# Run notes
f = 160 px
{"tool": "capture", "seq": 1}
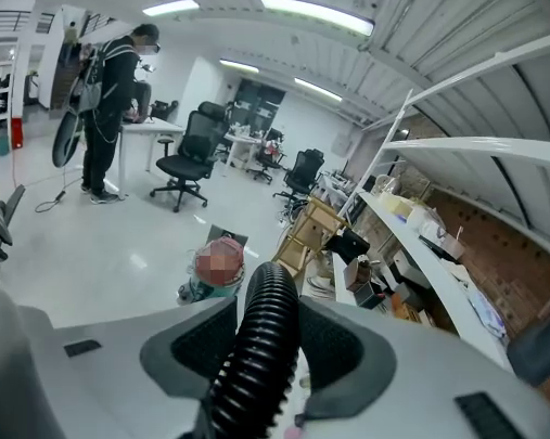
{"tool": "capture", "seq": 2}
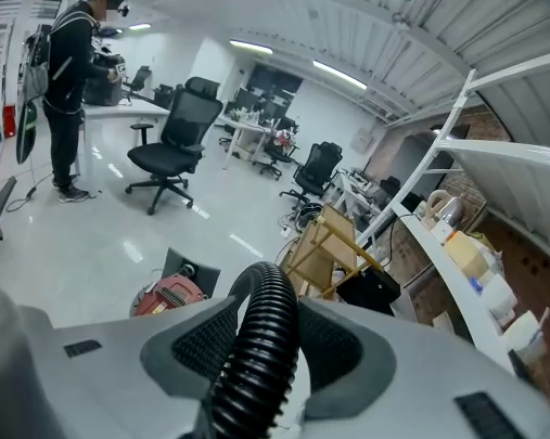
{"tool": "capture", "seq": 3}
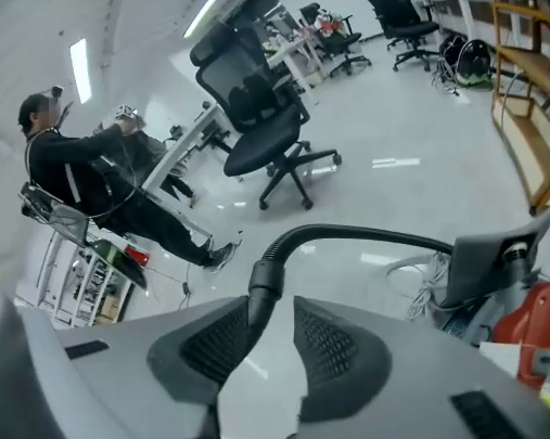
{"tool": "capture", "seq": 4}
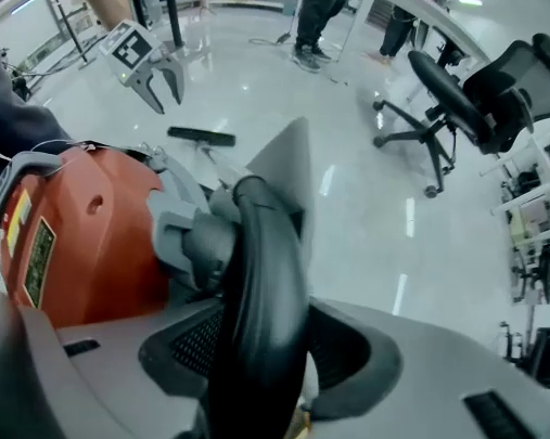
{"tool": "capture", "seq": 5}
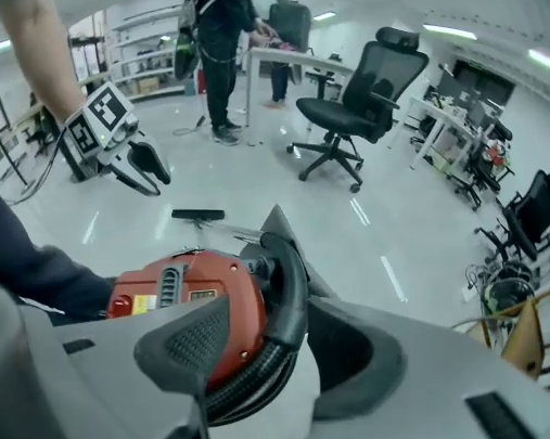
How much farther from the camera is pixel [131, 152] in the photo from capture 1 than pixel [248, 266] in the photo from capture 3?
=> 114.8 centimetres
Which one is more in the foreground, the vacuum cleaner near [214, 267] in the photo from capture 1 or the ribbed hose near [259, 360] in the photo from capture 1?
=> The ribbed hose
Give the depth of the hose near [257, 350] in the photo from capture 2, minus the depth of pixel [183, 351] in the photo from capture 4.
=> 2.3 centimetres
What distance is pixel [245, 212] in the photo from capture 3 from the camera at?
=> 139.5 centimetres
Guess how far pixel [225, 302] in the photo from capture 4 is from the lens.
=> 9.6 centimetres
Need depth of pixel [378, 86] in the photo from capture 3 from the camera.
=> 124.8 centimetres
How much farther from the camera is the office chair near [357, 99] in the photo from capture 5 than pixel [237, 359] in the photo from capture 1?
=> 90.1 centimetres
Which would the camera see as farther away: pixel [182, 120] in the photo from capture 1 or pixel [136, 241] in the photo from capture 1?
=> Pixel [182, 120] in the photo from capture 1
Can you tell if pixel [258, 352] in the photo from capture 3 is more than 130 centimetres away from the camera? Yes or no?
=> No
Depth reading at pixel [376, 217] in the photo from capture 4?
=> 59.8 centimetres
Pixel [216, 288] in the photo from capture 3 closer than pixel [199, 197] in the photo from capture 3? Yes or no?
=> Yes
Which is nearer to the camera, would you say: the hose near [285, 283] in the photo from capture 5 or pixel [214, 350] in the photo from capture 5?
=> Pixel [214, 350] in the photo from capture 5
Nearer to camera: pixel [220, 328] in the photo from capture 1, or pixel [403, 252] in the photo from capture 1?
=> Pixel [220, 328] in the photo from capture 1
